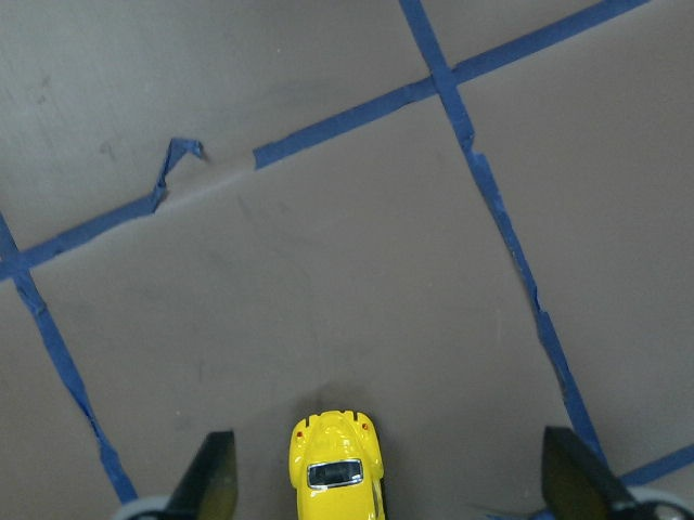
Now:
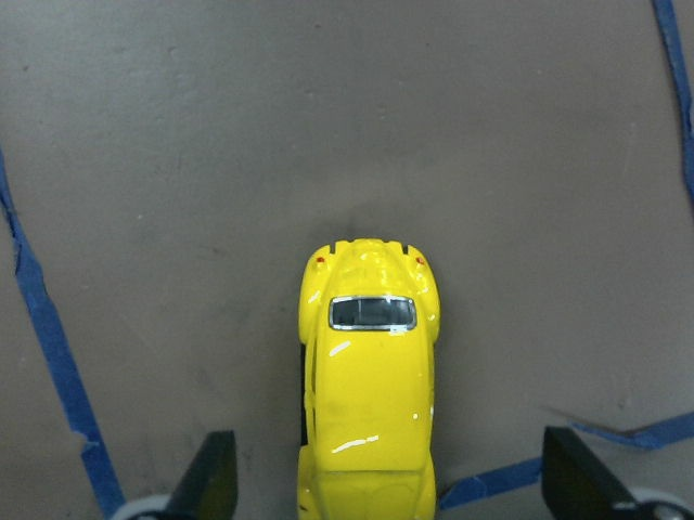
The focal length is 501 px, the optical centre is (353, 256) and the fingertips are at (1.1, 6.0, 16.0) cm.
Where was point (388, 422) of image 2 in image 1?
out of view
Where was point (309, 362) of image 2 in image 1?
[299, 506]
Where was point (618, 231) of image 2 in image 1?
[500, 381]
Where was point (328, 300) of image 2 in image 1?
[306, 466]
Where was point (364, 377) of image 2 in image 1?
[333, 519]
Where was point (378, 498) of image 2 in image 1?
out of view
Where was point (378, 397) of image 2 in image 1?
out of view
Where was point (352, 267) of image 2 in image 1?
[320, 439]
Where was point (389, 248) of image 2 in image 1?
[344, 418]
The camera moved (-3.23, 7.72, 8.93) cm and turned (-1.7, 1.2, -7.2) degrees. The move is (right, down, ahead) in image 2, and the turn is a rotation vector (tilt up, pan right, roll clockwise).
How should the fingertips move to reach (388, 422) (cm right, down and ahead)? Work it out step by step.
Match in image 1: out of view, so can't triangulate
Depth by eye ≈ 14.7 cm
Right of the camera = (x − centre x) × depth / focal length = (388 − 353) × 14.7 / 501 = 1.0 cm
Down from the camera = (y − centre y) × depth / focal length = (422 − 256) × 14.7 / 501 = 4.9 cm
Offset = (right, down, depth) − fingertips = (1.0, 4.9, 14.7) − (1.1, 6.0, 16.0) = (-0.1, -1.1, -1.3) cm
Between the fingers? maybe
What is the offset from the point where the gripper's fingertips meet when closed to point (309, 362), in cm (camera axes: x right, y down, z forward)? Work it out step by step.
Match in image 1: (299, 506)
Lens distortion: small
Corrected for the turn = (299, 506) rotated by (1.7, -1.2, 7.2) degrees = (260, 479)
Disparity in y = 479 − 362 = 117 px
Pixels from centre = 479 − 256 = 223 px
Depth = (focal length × move down − pixels from centre × move ahead) / disparity = (501 × 7.72 − 223 × 8.93) / 117 = (3867.72 − 1991.39) / 117 = 1876.33 / 117 = 16.0 cm
Right of the camera = (x − centre x) × depth / focal length = (309 − 353) × 16.0 / 501 = -1.4 cm
Down from the camera = (y − centre y) × depth / focal length = (362 − 256) × 16.0 / 501 = 3.4 cm
Offset = (right, down, depth) − fingertips = (-1.4, 3.4, 16.0) − (1.1, 6.0, 16.0) = (-2.5, -2.6, 0.0) cm
Between the fingers? no
